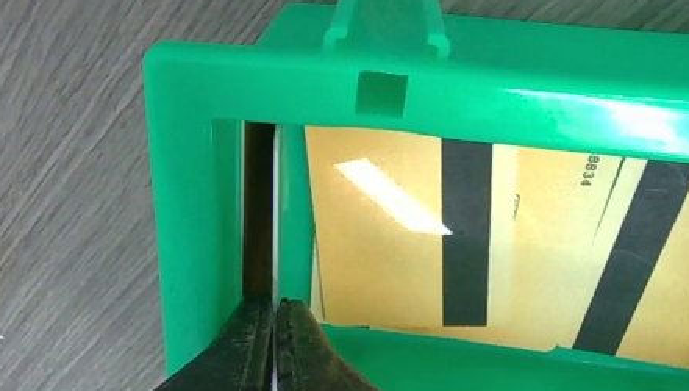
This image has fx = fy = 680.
camera-to-spot at pixel (x=661, y=43) distance: 0.154 m
depth order the bin wall seen at (x=558, y=80) vs the thin credit card seen at (x=260, y=213) - farther: the thin credit card
spatial distance the thin credit card seen at (x=260, y=213) to the bin wall seen at (x=558, y=80): 0.062 m
